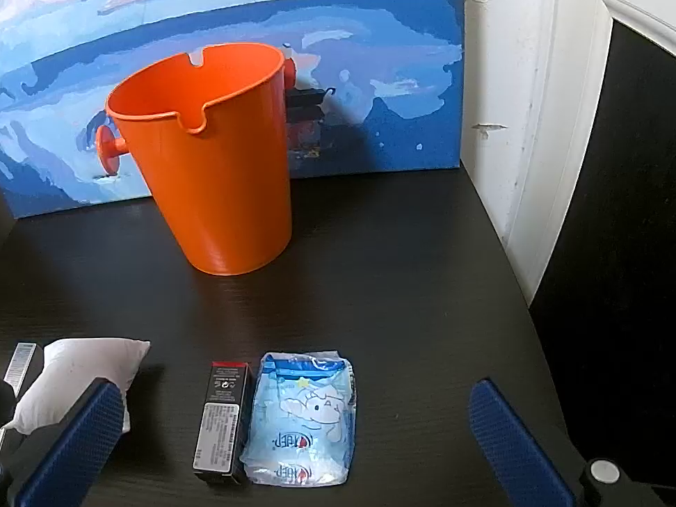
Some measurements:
The real width of the blue tissue packet at pixel (303, 410) is roughly 6 cm.
From where the picture was taken, the orange bucket at pixel (202, 131) is about 22 cm away.
